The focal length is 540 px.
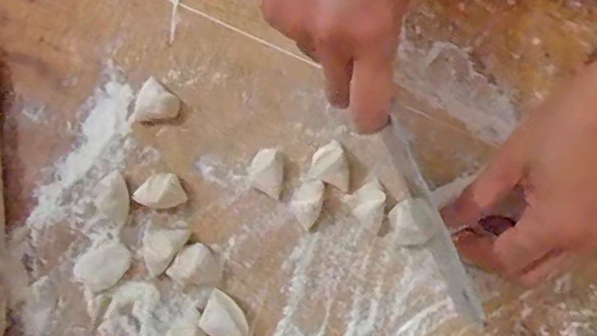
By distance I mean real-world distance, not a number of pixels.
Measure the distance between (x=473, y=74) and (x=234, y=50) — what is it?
0.574ft

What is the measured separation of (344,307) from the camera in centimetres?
36.0

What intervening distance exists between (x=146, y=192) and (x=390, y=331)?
0.610ft

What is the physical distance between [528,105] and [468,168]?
6.6cm

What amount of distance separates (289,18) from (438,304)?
212 millimetres

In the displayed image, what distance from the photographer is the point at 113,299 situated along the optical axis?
359 millimetres

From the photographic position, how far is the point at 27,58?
389 millimetres

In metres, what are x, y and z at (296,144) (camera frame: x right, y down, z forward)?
(-0.001, -0.017, 0.382)

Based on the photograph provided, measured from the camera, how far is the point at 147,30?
0.395 meters

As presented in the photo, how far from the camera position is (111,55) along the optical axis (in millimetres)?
391

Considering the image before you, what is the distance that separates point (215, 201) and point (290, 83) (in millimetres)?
101

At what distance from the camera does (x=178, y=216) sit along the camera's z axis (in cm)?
36.9

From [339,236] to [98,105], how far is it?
19.4 centimetres

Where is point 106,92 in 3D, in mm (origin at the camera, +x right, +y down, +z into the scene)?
(-137, -54, 386)

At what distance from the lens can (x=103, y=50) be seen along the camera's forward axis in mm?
392

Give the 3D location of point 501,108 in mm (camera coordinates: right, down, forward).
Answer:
(146, -43, 390)

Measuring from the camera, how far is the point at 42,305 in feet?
1.167

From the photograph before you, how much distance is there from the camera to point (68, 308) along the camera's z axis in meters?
0.354
